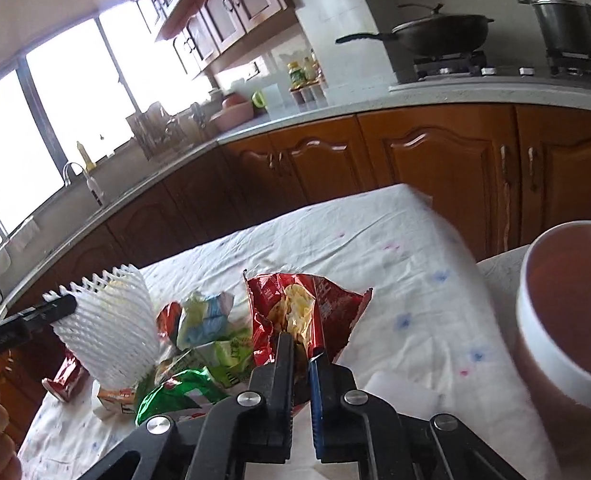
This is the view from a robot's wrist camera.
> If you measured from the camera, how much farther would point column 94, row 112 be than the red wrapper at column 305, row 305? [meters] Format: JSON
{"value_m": 1.415}
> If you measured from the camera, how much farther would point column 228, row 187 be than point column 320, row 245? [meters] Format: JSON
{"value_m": 1.151}
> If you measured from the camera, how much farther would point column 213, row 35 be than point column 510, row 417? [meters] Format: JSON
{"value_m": 1.203}
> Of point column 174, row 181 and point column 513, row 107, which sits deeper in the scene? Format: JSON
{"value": "point column 174, row 181"}
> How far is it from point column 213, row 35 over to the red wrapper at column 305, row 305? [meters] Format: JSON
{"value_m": 1.767}
